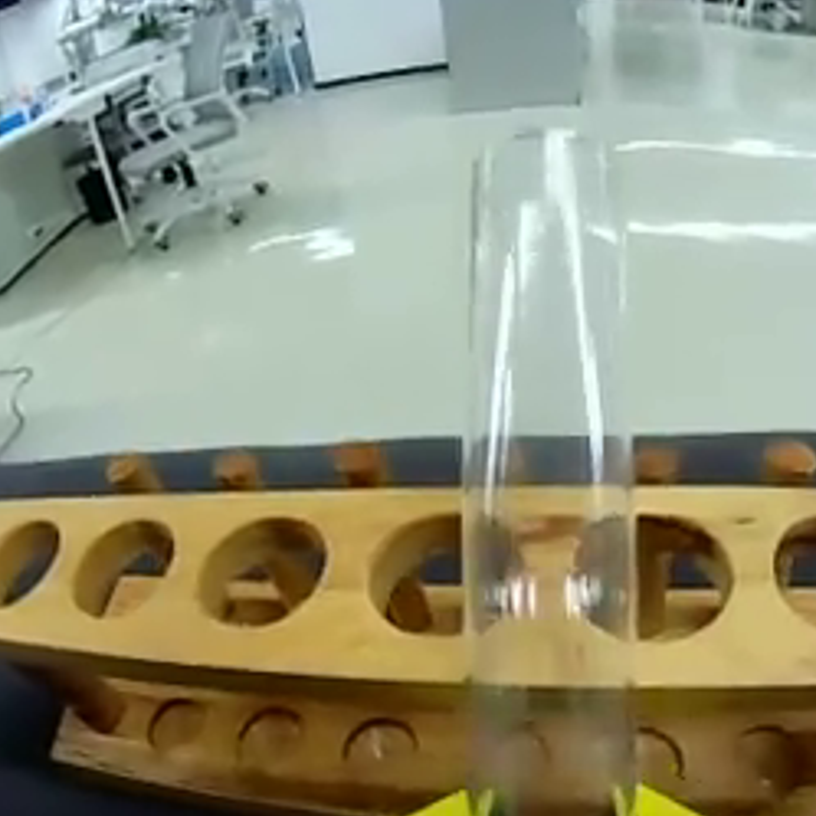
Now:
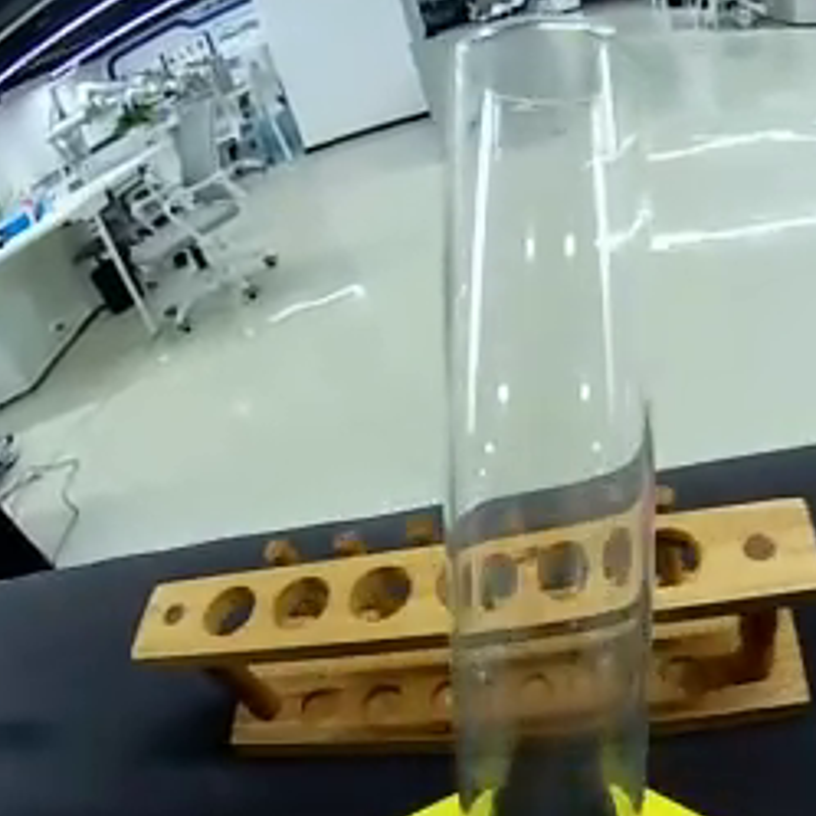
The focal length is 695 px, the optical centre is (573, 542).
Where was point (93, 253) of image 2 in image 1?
[83, 160]
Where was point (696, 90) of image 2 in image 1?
[719, 85]
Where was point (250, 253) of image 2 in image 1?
[241, 179]
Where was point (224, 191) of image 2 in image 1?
[224, 111]
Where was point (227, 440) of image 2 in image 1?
[184, 367]
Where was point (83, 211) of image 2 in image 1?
[78, 113]
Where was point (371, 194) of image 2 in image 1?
[374, 138]
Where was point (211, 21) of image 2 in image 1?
out of view
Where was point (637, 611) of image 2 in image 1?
moved
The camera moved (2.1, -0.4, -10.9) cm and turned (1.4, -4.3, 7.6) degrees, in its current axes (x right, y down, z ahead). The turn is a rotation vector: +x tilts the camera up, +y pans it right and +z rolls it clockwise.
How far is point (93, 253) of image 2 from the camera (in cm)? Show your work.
In image 1: (83, 160)
Lens distortion: too large to triangulate
Depth ≈ 276.3 cm
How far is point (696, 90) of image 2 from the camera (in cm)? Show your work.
In image 1: (719, 85)
Lens distortion: too large to triangulate
Depth ≈ 345.7 cm
